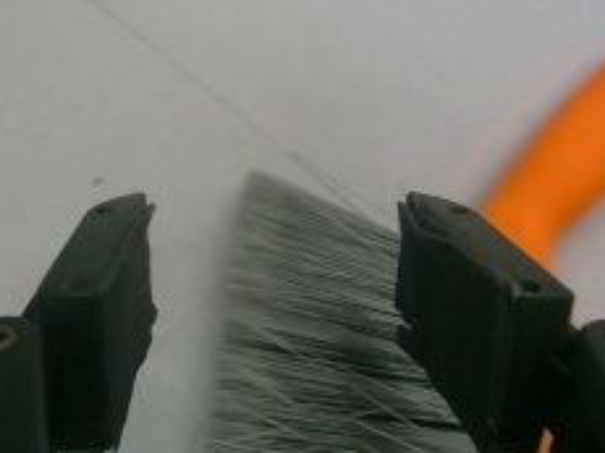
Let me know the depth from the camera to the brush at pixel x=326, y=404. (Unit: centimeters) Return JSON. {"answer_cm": 14}
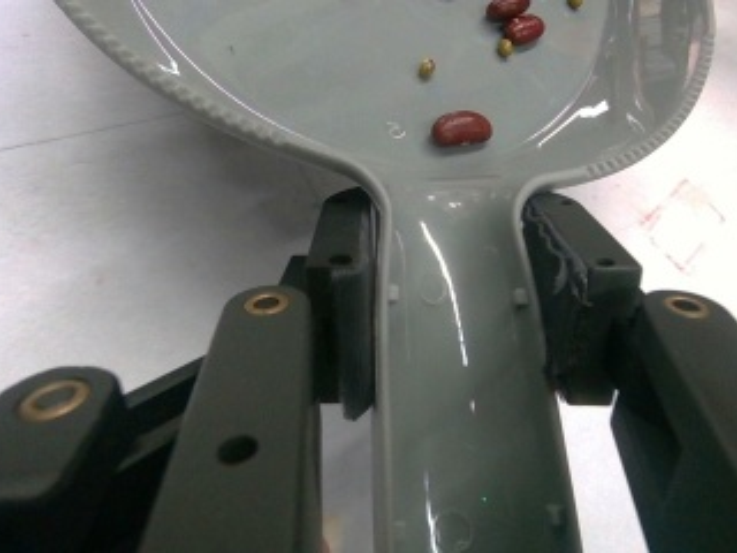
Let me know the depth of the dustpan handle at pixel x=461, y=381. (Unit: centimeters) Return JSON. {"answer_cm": 8}
